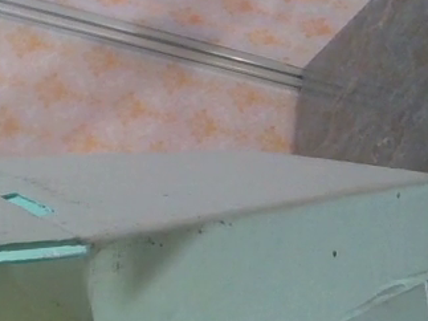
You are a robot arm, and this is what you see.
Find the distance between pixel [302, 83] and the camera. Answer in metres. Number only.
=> 0.886
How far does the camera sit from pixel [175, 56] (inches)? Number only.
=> 34.4
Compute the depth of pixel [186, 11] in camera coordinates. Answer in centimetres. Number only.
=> 79.6
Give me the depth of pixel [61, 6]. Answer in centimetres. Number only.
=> 83.9
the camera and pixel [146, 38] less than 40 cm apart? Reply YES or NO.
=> NO
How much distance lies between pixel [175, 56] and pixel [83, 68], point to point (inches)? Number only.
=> 6.0
